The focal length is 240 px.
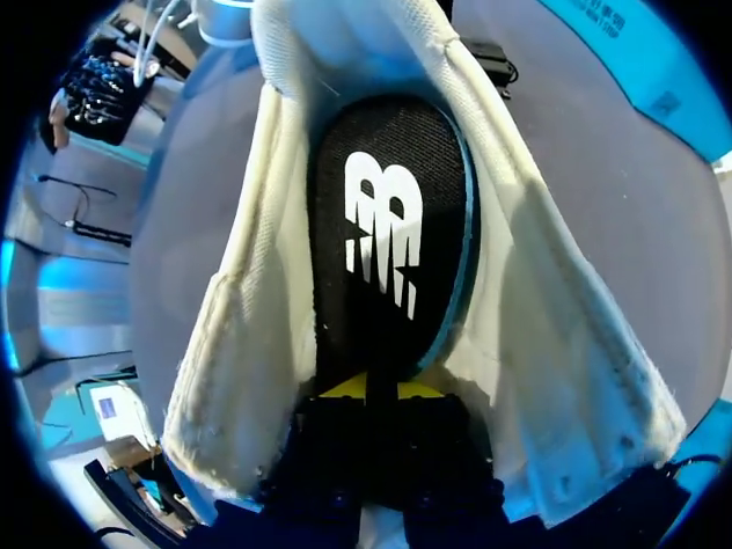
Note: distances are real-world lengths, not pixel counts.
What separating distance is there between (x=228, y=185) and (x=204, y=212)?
0.113ft

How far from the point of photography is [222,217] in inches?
6.67

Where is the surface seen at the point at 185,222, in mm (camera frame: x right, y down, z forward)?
(-174, -51, 184)

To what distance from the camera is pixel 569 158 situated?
0.108 m

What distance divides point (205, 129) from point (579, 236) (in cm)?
35.7

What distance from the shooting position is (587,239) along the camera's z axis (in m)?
0.103

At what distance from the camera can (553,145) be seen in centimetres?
11.2

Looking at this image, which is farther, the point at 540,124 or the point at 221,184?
the point at 221,184

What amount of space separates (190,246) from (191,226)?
19 mm

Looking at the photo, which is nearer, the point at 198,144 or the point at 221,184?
the point at 221,184

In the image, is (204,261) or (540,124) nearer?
(540,124)

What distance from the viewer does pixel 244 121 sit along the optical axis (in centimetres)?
17.7

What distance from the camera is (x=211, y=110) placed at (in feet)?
0.656

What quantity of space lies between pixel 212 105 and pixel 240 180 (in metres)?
0.163

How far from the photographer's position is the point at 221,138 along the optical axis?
184mm

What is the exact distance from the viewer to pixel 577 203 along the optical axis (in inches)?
4.19

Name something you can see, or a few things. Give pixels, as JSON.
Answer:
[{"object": "black insole", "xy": [389, 229]}]

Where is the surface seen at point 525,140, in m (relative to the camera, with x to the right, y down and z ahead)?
(0.102, -0.090, 0.117)
